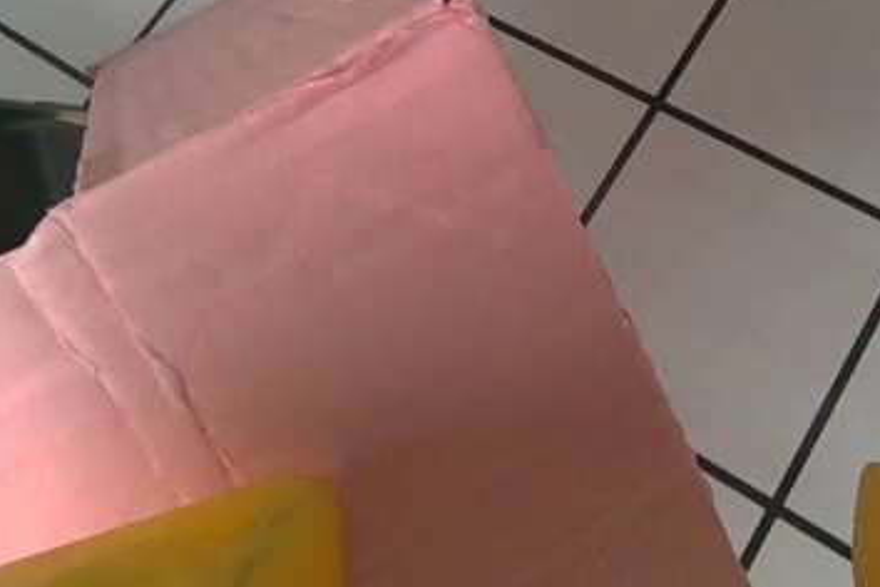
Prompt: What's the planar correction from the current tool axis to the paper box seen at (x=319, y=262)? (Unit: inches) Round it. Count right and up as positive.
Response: (-1, 1)

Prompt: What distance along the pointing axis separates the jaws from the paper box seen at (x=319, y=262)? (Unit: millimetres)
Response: 7

